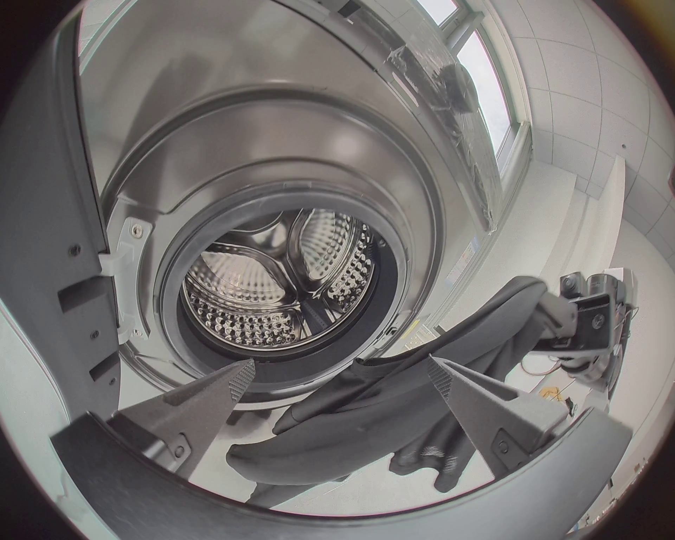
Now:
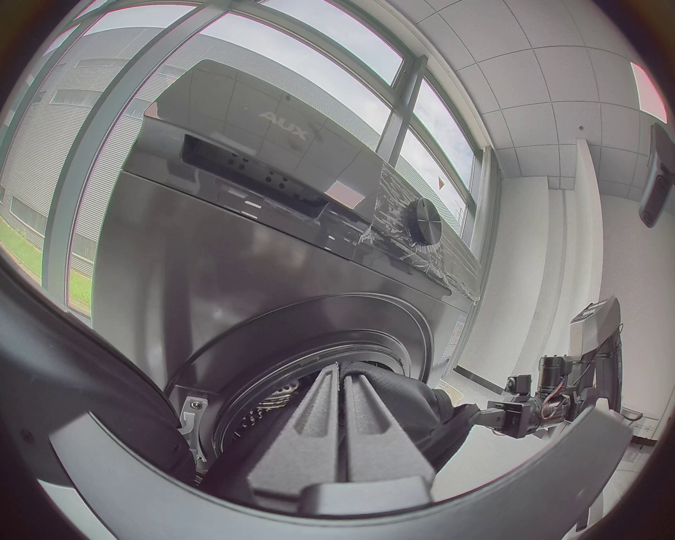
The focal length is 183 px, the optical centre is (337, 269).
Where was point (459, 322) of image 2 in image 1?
[471, 246]
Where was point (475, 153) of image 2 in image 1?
[512, 124]
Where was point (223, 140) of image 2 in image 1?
out of view
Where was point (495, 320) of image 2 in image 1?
[486, 291]
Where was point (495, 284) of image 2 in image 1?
[496, 257]
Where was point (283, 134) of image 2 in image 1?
out of view
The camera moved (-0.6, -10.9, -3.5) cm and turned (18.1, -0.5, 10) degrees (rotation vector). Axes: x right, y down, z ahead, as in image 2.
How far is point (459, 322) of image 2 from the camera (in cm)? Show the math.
Same point in image 1: (471, 246)
Lens distortion: too large to triangulate
Depth by eye ≈ 34.5 cm
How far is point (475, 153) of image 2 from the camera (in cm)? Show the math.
Same point in image 1: (512, 124)
Lens distortion: too large to triangulate
Depth by eye ≈ 174.6 cm
